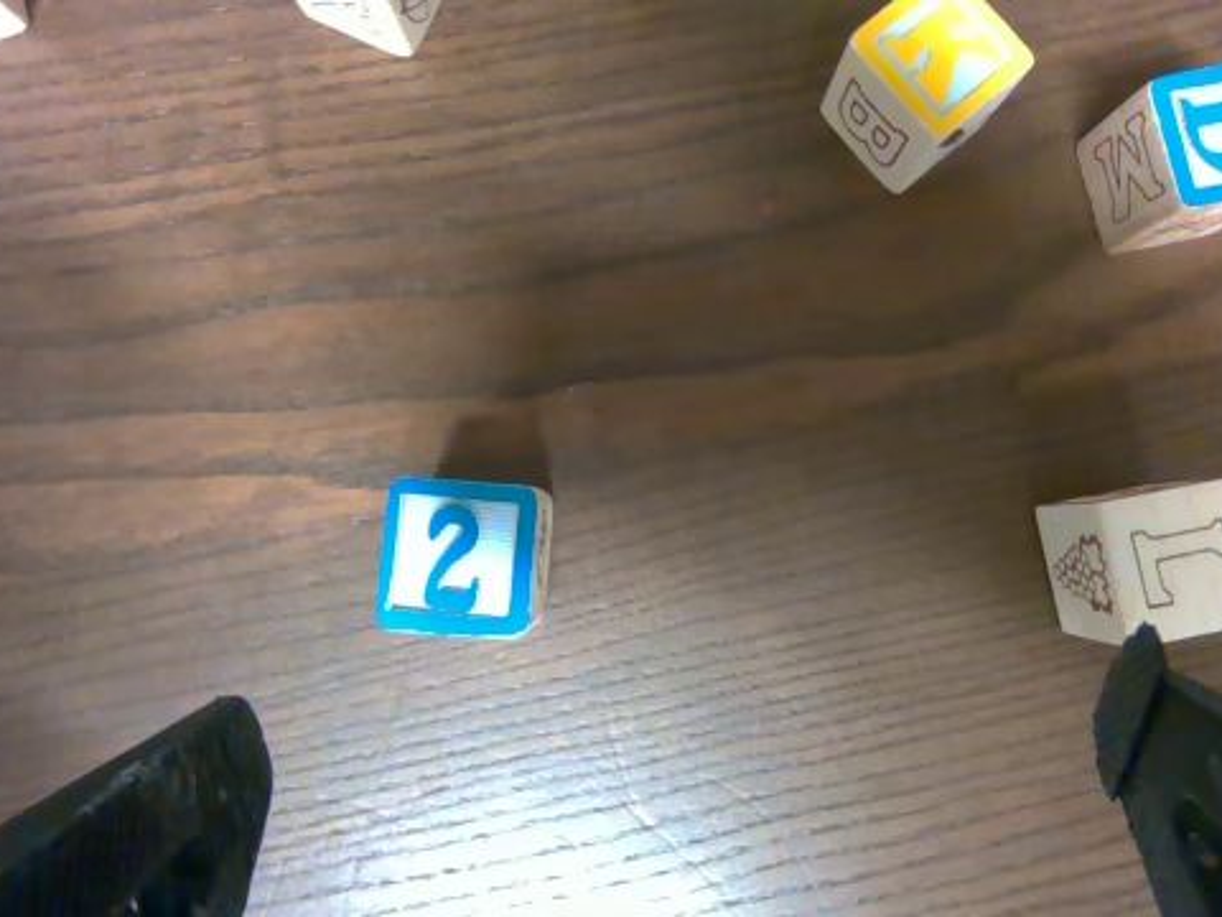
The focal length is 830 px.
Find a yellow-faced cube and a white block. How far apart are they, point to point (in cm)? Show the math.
Yellow-faced cube: pixel (938, 59), depth ≈ 17.8 cm
White block: pixel (1146, 548), depth ≈ 16.9 cm
Difference in the image plane ≈ 11.2 cm
Depth difference = 17.8 - 16.9 = 0.9 cm
Total distance = √(difference in the image plane² + depth difference²) = √(11.2² + 0.9²) = 11.2 cm
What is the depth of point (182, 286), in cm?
19.6
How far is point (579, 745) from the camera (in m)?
0.189
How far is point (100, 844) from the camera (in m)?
0.068
